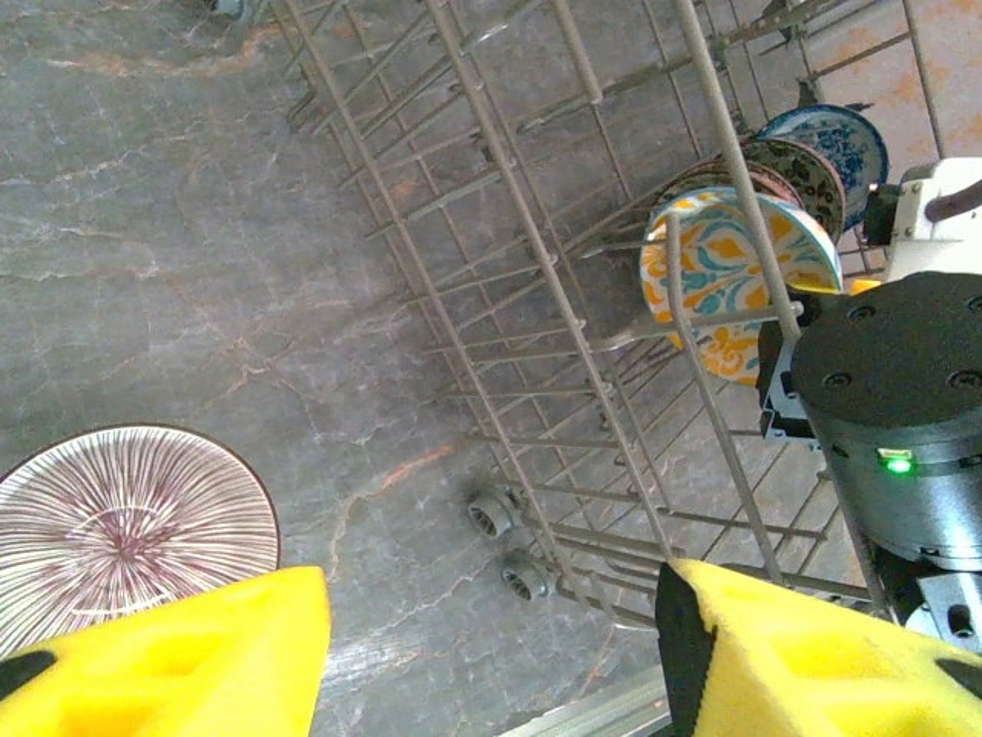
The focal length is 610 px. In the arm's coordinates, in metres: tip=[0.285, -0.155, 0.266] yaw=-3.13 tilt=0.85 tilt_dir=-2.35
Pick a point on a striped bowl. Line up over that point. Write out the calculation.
Striped bowl: at (123, 522)
Spot straight below the gripper: (180, 493)
Offset right in the image ≈ -0.022 m
Offset up in the image ≈ -0.013 m
Image right, in the arm's axes = (cos(yaw), sin(yaw)) = (cos(-3.13), sin(-3.13)) = (-1.000, -0.012)
Image up, in the arm's axes = (-sin(yaw), cos(yaw)) = (0.012, -1.000)
Move = offset right × image right + offset up × image up = -0.022 × (-1.000, -0.012) + (-0.013) × (0.012, -1.000) = (0.022, 0.013) m
New position = tip + move = (0.285, -0.155) + (0.022, 0.013) = (0.307, -0.142) m
Length of the move = √(0.022² + 0.013²) = 0.026 m
Lined up to begin with (within 0.02 m)? 0.026 ≥ 0.02, so no
